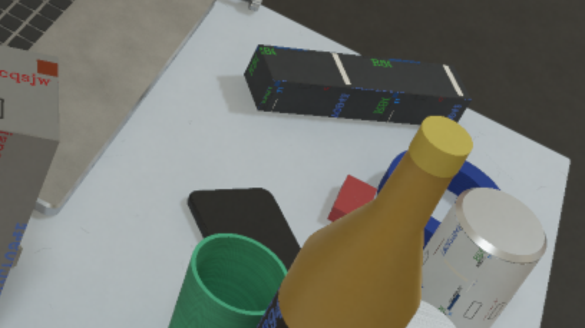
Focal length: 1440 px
The Euclidean distance from the spot at pixel [148, 26] to the block seen at [352, 196] measures 23.3 centimetres.
From the lens, the spot at pixel [423, 95] is about 127.3 centimetres away.
Between the bottle seen at [333, 318] and the block seen at [352, 196], the more distant from the lens is the block.
Seen from the camera, the can seen at [481, 259] lies at a depth of 104.1 centimetres.
Measured from the camera, the spot at pixel [17, 259] is 99.3 centimetres away.
The distance between the lens and the spot at pixel [148, 26] is 123.4 centimetres.
